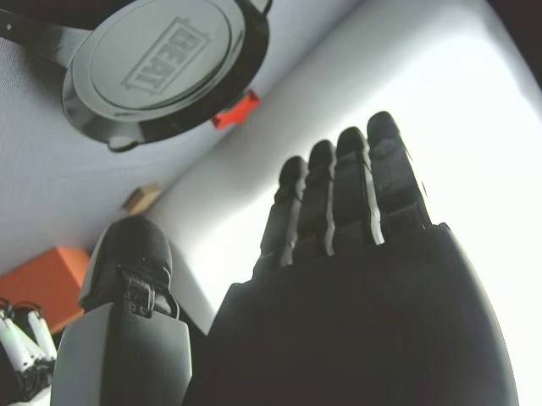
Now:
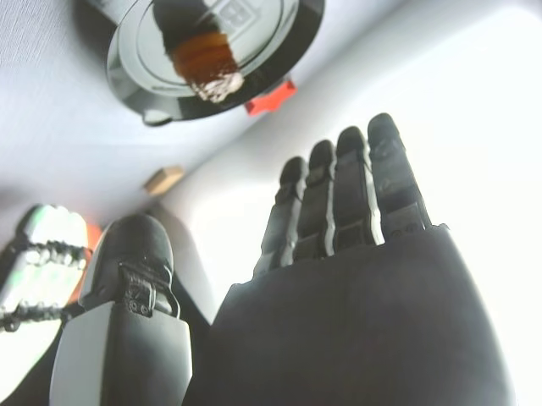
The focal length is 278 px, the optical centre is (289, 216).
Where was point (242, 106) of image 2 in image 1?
[208, 122]
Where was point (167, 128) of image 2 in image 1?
[134, 151]
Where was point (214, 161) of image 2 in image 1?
[191, 175]
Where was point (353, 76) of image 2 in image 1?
[313, 83]
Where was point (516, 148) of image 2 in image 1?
[474, 136]
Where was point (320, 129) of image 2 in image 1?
[289, 136]
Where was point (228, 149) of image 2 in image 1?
[202, 162]
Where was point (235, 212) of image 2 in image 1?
[216, 223]
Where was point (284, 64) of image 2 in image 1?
[241, 80]
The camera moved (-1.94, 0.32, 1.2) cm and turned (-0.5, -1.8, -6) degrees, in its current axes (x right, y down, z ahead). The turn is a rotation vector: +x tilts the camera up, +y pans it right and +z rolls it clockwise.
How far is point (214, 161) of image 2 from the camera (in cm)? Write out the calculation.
Match in image 1: (191, 175)
Lens distortion: small
With the camera's turn undone = (191, 175) rotated by (0.5, 1.8, 6) degrees = (205, 163)
Disparity in x = 205 - 214 = -9 px, too small to triangulate
Depth by eye ~ 47.8 cm
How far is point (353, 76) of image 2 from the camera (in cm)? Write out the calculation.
Match in image 1: (313, 83)
Lens distortion: small
With the camera's turn undone = (313, 83) rotated by (0.5, 1.8, 6) degrees = (336, 83)
Disparity in x = 336 - 353 = -17 px
Pixels from centre = 336 - 289 = 47 px
Depth = (focal length * move right - pixels from centre * move ahead) / disparity = (278 * (-1.94) - 47 * 1.2) / (-17) = (-539.32 - 56.4) / (-17) = -595.72 / (-17) = 35.0 cm
